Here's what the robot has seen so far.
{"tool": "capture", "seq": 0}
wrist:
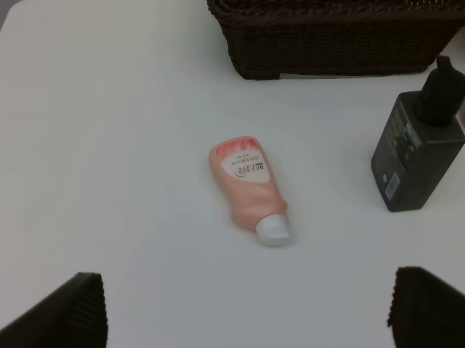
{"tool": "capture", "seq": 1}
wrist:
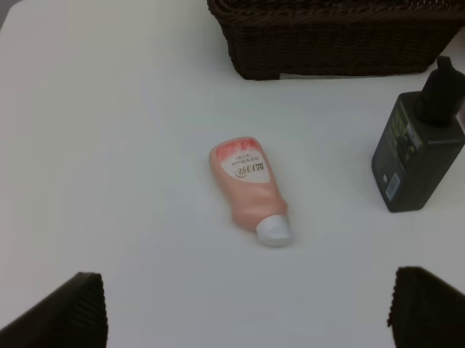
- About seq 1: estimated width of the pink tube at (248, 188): 4.8 cm.
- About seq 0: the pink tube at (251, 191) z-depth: 39.8 cm.
